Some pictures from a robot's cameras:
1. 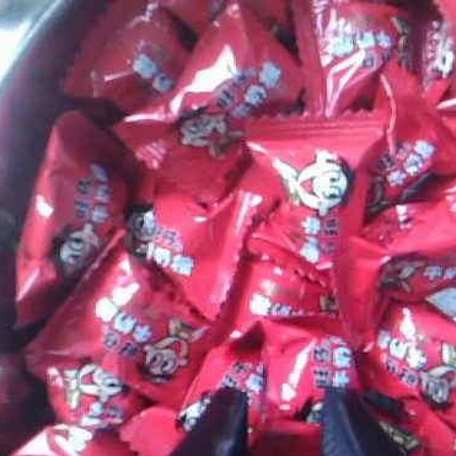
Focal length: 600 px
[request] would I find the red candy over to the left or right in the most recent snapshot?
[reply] left
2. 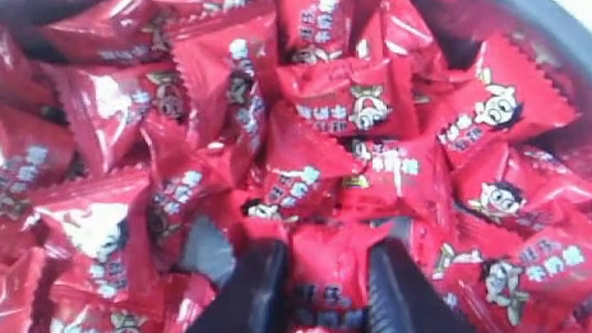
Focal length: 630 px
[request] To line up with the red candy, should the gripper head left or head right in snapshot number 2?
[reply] left
